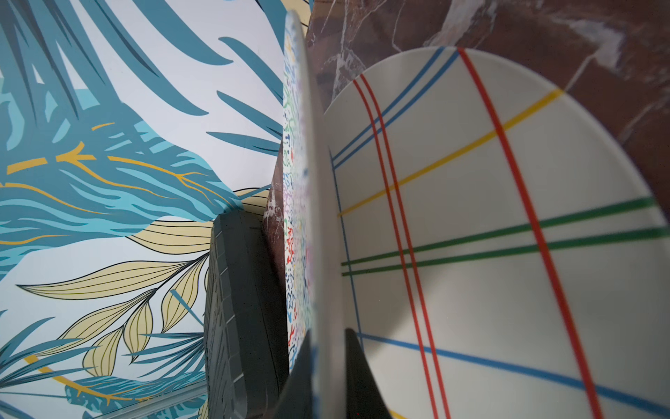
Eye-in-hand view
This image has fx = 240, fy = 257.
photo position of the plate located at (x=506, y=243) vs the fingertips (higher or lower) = higher
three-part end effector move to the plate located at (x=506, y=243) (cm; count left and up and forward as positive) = -7.5, 3.0, 2.1
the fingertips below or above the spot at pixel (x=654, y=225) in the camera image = below
